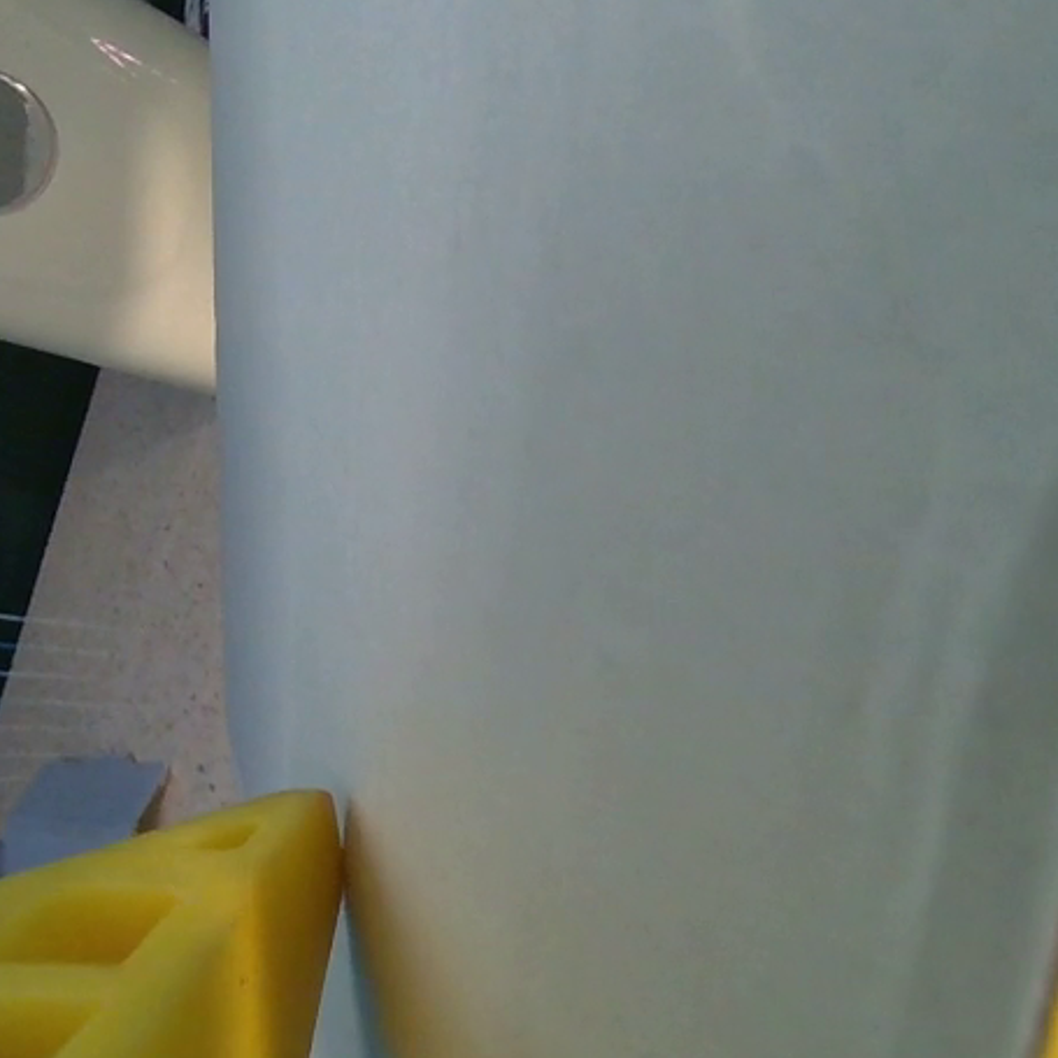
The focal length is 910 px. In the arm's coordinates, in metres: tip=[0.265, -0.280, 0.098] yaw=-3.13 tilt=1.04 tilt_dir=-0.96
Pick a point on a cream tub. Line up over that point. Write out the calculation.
Cream tub: pixel (59, 212)
Spot straight below the gripper: (558, 845)
Gap right in the image ≈ -0.211 m
Gap up in the image ≈ 0.181 m
Image right, in the arm's axes = (cos(yaw), sin(yaw)) = (cos(-3.13), sin(-3.13)) = (-1.000, -0.012)
Image up, in the arm's axes = (-sin(yaw), cos(yaw)) = (0.012, -1.000)
Move = gap right × image right + gap up × image up = -0.211 × (-1.000, -0.012) + 0.181 × (0.012, -1.000) = (0.213, -0.178) m
Target = tip + move = (0.265, -0.280) + (0.213, -0.178) = (0.478, -0.458) m
Distance to move = √(0.213² + (-0.178)²) = 0.278 m
Lined up already (within 0.02 m)? 0.278 ≥ 0.02, so no
